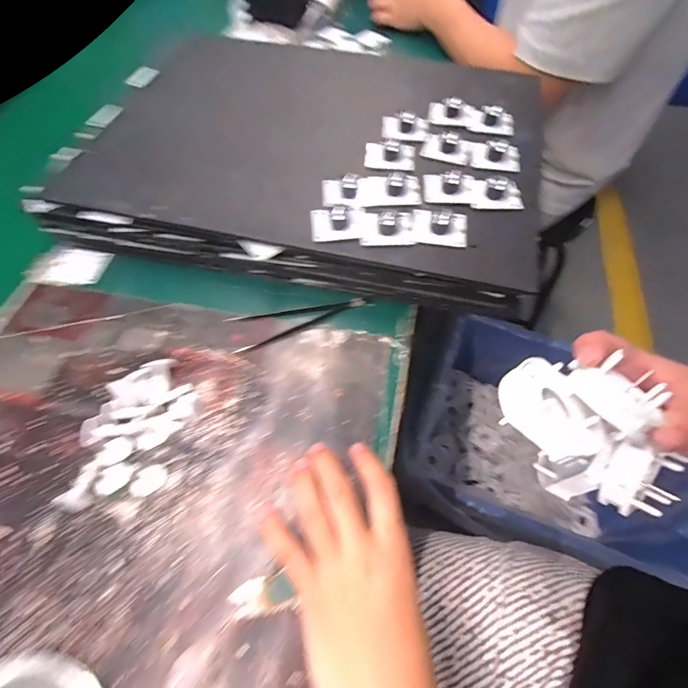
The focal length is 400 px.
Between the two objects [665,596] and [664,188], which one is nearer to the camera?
[665,596]

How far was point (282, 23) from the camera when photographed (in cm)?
66.8

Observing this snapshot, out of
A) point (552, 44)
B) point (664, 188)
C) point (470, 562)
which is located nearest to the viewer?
point (470, 562)

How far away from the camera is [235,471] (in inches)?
12.42

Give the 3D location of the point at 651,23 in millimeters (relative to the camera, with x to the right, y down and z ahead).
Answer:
(367, -382, 483)

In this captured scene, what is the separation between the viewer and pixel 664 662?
32.0 centimetres

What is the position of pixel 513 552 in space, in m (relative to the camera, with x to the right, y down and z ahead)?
(0.188, 0.232, 0.451)

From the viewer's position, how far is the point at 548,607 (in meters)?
0.394

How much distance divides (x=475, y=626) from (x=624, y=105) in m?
0.699

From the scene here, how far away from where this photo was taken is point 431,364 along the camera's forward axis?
0.878m

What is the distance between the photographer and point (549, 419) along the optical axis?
0.882 feet

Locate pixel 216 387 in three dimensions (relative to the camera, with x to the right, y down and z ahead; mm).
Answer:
(-111, 38, 353)

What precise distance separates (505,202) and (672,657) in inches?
15.86

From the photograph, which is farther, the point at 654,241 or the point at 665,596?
the point at 654,241

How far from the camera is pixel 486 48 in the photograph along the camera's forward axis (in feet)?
1.965

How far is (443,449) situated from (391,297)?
25.86 inches

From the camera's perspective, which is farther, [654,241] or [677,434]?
[654,241]

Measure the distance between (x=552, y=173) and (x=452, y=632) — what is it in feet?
2.403

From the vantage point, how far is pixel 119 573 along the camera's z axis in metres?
0.281

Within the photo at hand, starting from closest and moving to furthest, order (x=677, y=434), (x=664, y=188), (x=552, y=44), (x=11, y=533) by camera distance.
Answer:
(x=677, y=434), (x=11, y=533), (x=552, y=44), (x=664, y=188)

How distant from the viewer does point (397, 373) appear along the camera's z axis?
35.6 cm

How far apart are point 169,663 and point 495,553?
1.120 ft

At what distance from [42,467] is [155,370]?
110mm
